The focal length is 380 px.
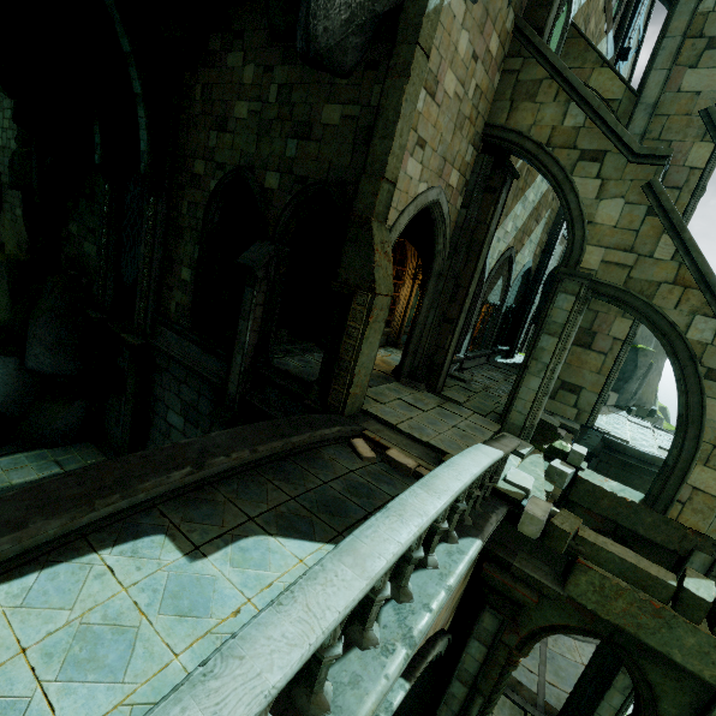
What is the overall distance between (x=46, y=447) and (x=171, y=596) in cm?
1627

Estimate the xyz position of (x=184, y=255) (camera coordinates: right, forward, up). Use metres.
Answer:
(-5.60, 12.63, 3.29)

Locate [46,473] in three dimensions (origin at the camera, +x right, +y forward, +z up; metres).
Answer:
(-11.68, 14.49, -4.38)

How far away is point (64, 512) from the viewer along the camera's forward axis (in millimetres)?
4074

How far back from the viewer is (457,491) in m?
3.93

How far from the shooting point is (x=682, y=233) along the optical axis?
8.50 meters

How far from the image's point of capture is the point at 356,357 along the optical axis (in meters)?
8.83

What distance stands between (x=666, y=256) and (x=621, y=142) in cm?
287

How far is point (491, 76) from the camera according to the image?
33.5 ft

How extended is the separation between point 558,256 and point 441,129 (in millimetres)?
19139

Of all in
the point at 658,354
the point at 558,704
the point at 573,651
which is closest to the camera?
the point at 558,704

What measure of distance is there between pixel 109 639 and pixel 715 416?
37.6 feet

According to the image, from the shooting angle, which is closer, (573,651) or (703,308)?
(703,308)

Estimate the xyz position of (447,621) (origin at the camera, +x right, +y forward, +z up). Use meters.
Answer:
(1.86, 7.79, -5.49)

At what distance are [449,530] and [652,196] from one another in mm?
8976

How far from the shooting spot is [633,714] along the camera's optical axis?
647 centimetres

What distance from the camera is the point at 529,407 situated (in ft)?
34.7

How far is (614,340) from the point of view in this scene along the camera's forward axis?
42.4ft

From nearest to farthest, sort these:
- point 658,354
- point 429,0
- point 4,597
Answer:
point 4,597 → point 429,0 → point 658,354

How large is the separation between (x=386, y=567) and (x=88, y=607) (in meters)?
2.92

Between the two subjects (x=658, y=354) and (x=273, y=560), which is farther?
(x=658, y=354)

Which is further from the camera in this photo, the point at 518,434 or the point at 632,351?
the point at 632,351

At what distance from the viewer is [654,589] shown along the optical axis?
6.00m
